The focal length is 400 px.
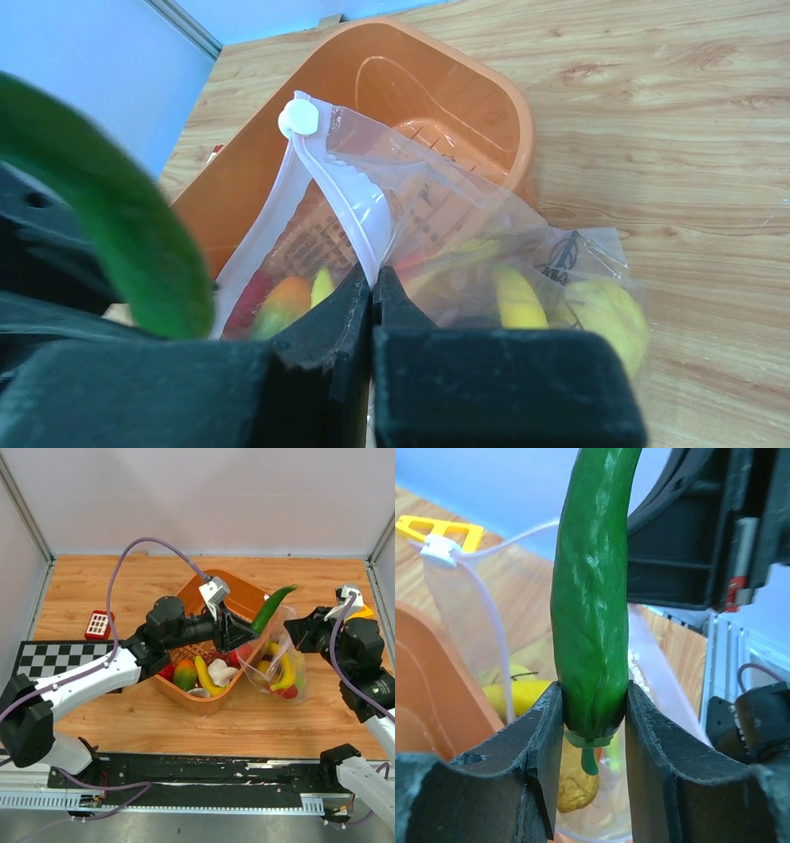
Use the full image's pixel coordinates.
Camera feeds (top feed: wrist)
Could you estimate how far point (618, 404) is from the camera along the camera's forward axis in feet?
0.100

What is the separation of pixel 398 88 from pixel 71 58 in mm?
615

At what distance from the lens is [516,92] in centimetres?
27.5

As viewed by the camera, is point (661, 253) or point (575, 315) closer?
point (575, 315)

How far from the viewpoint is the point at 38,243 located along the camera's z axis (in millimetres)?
161

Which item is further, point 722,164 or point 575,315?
point 722,164

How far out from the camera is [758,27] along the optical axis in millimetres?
382

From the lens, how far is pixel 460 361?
0.106ft

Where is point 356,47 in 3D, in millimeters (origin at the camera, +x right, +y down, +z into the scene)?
(-36, -186, 427)

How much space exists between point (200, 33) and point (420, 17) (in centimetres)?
53.3

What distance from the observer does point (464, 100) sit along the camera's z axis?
362 mm

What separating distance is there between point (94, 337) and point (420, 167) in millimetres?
141

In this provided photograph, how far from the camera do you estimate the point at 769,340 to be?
11.55 inches

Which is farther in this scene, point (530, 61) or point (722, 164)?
point (530, 61)

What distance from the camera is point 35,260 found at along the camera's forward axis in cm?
17.0

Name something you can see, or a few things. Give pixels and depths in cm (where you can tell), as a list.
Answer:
- zip-top bag [466,233]
- white zipper [349,196]: 13.7 cm
- orange basket [484,93]: 31.4 cm

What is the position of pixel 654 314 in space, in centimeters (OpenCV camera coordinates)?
(22.2, 7.7, 33.2)

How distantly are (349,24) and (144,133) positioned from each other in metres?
0.598
